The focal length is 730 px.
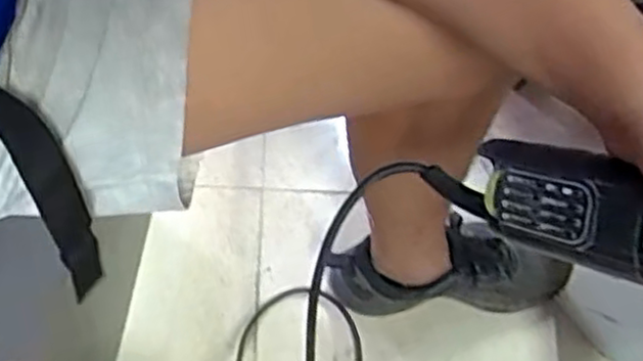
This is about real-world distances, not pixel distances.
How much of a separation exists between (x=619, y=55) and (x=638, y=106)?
0.02 metres

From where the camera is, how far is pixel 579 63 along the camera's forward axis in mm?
326

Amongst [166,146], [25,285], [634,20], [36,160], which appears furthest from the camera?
[25,285]

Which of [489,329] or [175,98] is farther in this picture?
[489,329]

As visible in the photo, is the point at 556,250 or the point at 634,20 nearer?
the point at 634,20

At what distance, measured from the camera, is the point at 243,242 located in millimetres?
923

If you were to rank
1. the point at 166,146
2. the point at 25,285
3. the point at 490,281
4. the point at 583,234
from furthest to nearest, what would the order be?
the point at 490,281 → the point at 25,285 → the point at 166,146 → the point at 583,234

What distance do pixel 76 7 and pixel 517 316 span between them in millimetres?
659

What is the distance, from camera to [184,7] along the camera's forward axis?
0.44 metres

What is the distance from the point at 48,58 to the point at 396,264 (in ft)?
1.43

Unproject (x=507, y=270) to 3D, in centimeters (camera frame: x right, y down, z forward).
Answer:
(21.5, 10.3, 85.8)

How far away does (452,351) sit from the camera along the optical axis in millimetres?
899

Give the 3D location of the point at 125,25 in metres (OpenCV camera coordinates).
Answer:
(-0.123, -0.097, 0.444)

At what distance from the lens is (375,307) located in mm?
856

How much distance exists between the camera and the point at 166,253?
909mm

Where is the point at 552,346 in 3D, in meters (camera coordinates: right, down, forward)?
(0.277, 0.198, 0.897)

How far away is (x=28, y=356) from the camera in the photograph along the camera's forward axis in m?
0.59

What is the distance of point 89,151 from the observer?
48.7cm

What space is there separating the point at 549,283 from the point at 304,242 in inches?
11.73

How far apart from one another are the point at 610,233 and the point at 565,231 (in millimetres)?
24

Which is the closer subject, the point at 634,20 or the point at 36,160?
the point at 634,20

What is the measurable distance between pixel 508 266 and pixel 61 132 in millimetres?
570

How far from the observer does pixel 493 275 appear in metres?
0.85
